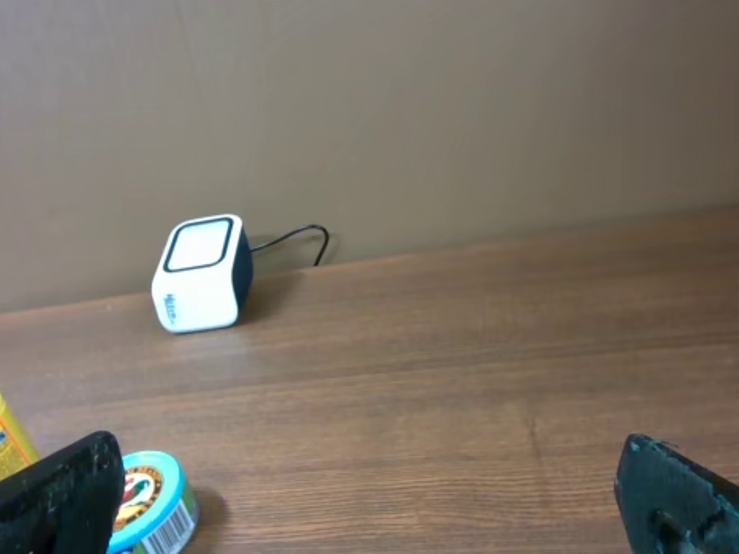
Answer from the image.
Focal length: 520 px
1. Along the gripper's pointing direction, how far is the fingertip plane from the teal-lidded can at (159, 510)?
Approx. 14 cm.
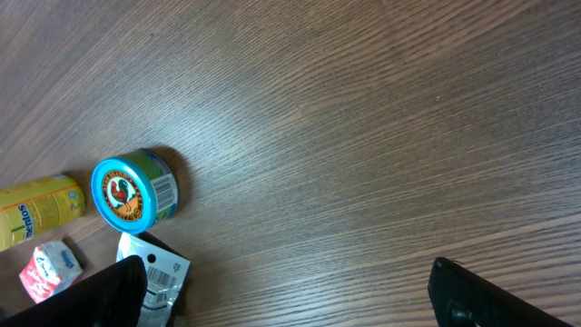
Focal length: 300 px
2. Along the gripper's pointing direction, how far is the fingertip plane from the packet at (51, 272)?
Approx. 18 cm.
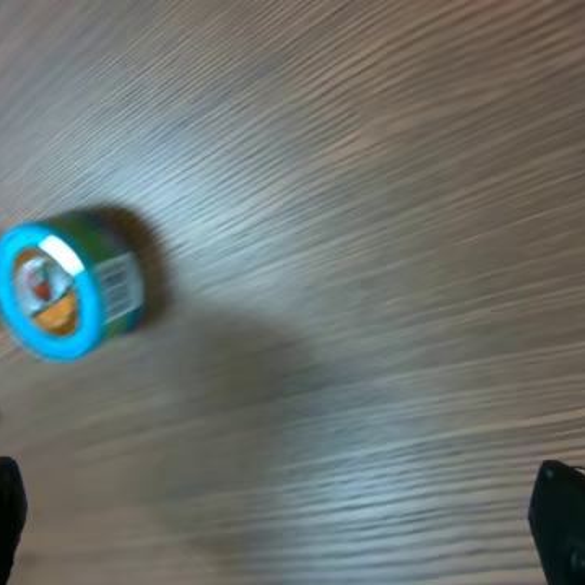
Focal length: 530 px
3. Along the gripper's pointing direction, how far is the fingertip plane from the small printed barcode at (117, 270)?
Approx. 17 cm.
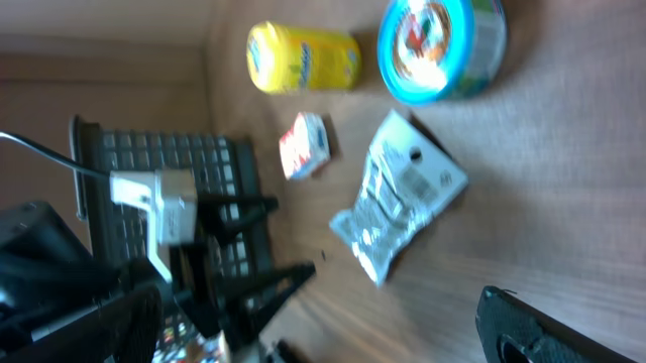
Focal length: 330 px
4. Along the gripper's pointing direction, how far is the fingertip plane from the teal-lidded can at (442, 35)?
Approx. 13 cm.
